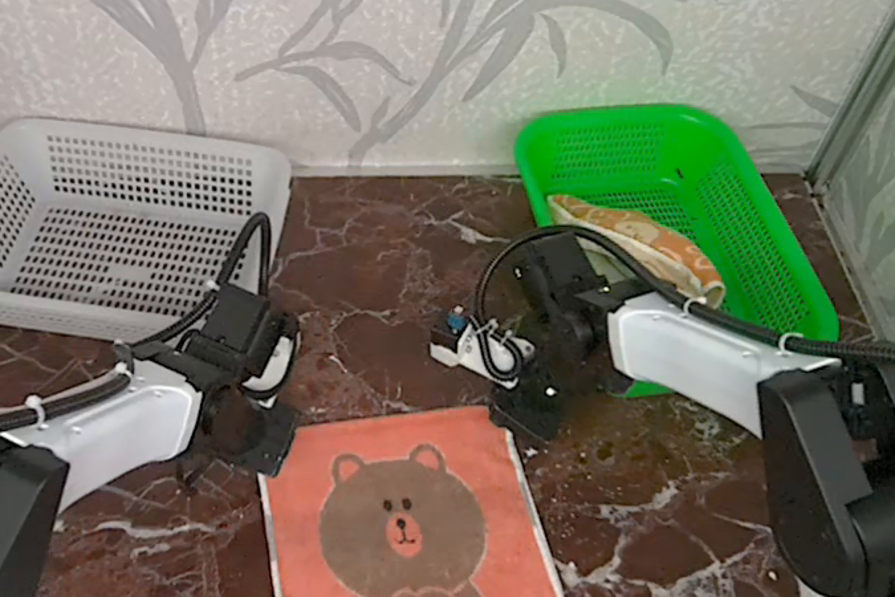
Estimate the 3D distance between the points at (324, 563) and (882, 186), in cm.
81.6
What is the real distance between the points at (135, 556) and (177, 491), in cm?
7.5
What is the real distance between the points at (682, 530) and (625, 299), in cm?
32.7
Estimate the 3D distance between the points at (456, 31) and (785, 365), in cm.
65.1
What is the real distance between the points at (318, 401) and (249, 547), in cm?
17.3
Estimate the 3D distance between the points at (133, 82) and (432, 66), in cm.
36.1
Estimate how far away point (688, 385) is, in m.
0.673
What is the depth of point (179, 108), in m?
1.213
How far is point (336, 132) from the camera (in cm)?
123.9
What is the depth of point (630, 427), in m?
1.011
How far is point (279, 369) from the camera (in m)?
0.836
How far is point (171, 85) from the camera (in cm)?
118.3
